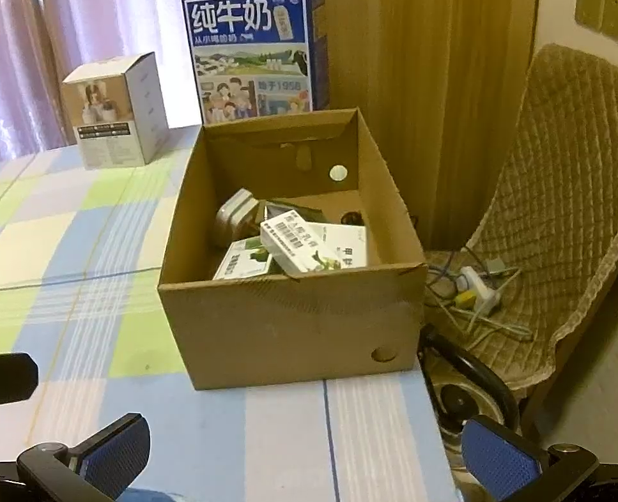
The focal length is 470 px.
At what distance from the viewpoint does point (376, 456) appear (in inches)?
14.31

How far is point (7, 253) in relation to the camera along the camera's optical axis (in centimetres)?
63.7

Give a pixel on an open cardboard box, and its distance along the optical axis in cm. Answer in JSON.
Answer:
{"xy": [301, 322], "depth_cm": 38.2}

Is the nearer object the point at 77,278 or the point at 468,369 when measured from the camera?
the point at 468,369

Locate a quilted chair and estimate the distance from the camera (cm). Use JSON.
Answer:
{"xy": [583, 207], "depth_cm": 71.2}

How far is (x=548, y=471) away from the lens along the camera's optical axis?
74 millimetres

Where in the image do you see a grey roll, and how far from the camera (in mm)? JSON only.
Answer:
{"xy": [238, 211], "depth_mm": 564}

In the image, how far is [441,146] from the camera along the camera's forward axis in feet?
3.382

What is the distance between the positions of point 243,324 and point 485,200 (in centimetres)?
91.4

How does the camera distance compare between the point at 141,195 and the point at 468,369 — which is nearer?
the point at 468,369

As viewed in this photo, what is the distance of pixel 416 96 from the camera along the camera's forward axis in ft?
3.120

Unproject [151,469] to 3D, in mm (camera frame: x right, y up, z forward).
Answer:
(-135, -183, 362)

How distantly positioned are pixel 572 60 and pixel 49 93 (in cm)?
164.8

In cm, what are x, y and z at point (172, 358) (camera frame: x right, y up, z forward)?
(-13.8, -10.7, 46.3)

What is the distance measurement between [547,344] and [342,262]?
55.7cm

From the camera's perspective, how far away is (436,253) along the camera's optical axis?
42.43 inches

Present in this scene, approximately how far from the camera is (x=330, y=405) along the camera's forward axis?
407 mm

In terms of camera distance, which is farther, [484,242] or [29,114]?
[29,114]

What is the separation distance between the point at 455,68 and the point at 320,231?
63.8 centimetres

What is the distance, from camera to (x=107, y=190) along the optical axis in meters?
0.751
